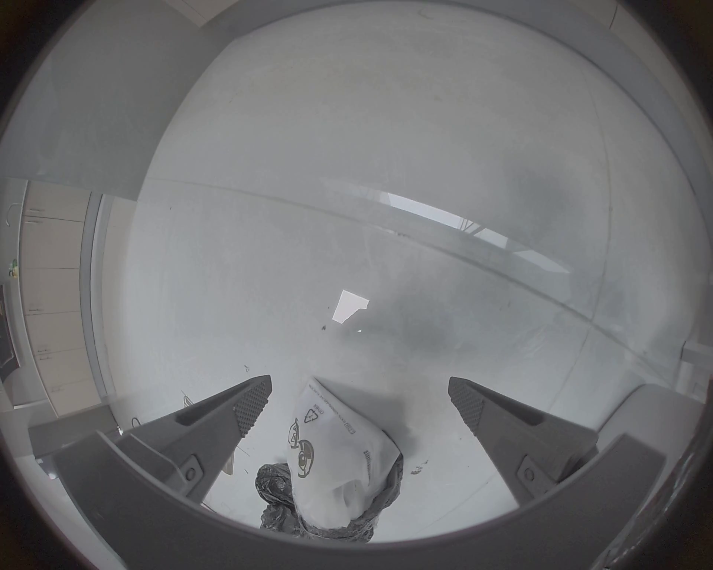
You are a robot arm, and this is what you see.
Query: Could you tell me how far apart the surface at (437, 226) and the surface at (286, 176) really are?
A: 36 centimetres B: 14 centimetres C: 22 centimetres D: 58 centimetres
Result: B
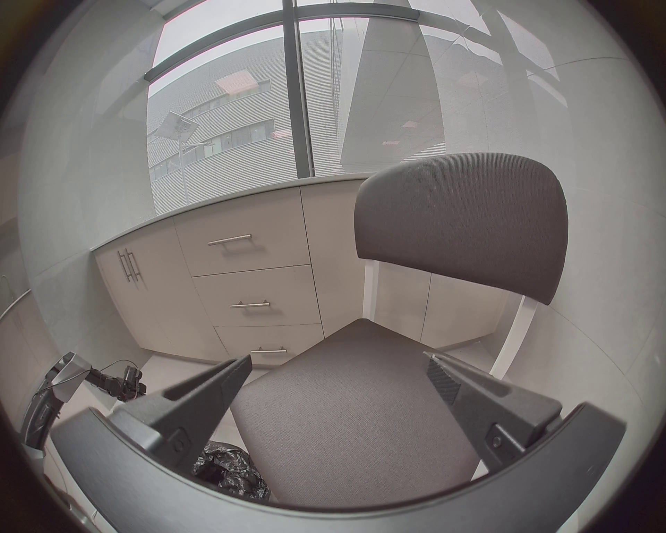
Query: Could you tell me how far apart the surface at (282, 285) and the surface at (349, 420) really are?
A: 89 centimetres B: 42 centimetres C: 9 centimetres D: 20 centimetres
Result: B
